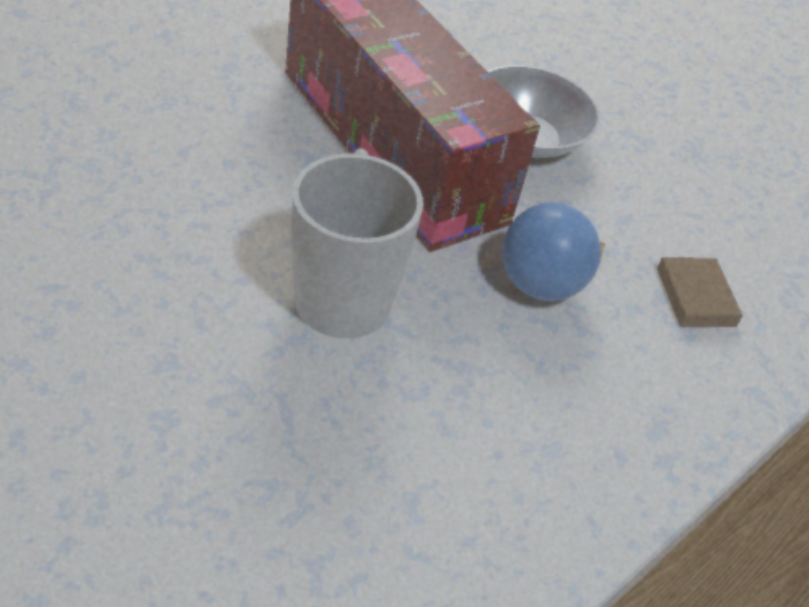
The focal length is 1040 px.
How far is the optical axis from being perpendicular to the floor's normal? around 47°
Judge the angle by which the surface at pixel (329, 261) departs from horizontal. around 87°
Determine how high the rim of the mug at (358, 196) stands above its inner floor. around 9 centimetres
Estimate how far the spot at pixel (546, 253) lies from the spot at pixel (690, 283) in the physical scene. around 13 centimetres
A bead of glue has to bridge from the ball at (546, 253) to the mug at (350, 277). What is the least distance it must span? around 7 centimetres
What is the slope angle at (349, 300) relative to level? around 85°
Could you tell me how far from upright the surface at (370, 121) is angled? around 0°
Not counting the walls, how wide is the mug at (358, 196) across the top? around 7 centimetres
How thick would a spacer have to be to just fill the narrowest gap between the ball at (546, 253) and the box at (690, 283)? around 6 centimetres
